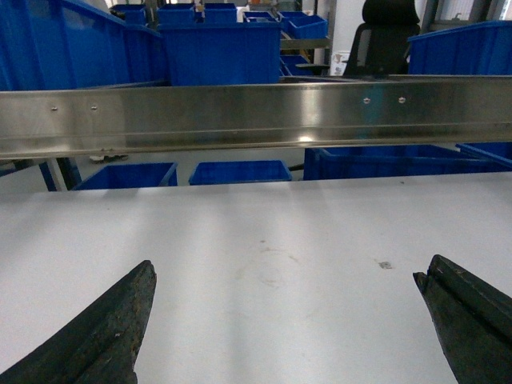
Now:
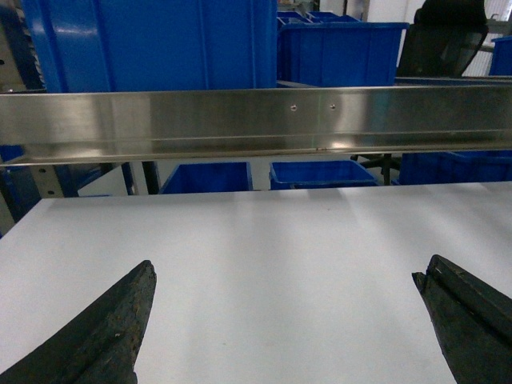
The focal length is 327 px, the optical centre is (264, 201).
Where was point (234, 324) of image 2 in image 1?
hidden
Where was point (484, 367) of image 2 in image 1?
on the gripper
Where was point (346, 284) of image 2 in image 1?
[254, 284]
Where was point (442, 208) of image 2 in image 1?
[378, 208]
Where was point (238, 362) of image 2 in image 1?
hidden
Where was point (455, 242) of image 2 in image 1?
[380, 242]
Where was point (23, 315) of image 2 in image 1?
out of view
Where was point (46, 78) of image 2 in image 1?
out of view
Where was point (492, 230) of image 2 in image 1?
[421, 230]
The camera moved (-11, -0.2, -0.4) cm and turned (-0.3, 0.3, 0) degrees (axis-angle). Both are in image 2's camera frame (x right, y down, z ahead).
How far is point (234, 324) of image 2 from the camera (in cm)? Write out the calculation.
In image 1: hidden, so can't triangulate
Depth ≈ 33.4 cm
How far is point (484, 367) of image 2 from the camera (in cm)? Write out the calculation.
In image 1: it moves with the camera, so can't triangulate
Depth ≈ 7.8 cm
